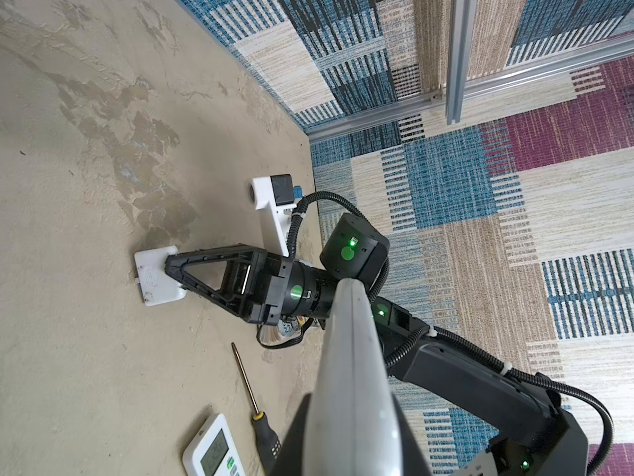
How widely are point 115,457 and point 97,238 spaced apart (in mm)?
164

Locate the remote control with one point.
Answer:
[218, 471]

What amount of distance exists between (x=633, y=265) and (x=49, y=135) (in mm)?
943

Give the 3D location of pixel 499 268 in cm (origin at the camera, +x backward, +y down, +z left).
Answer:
(-70.3, 6.6, -42.7)

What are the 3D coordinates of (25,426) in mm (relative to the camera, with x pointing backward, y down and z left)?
(-226, 112, 183)

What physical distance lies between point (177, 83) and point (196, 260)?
8.96 inches

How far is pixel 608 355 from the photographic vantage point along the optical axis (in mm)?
610

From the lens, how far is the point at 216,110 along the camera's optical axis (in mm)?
478

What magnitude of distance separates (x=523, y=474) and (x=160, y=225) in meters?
0.475

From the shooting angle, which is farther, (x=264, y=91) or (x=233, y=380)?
(x=264, y=91)

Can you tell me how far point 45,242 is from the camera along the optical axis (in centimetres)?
25.1

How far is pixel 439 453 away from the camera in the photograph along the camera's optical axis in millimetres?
724

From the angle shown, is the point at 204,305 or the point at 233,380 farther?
the point at 233,380

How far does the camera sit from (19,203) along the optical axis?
9.48 inches

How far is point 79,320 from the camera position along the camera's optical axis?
26.5 cm

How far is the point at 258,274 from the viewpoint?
0.326 metres

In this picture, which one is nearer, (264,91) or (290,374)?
(290,374)

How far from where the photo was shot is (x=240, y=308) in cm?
32.1
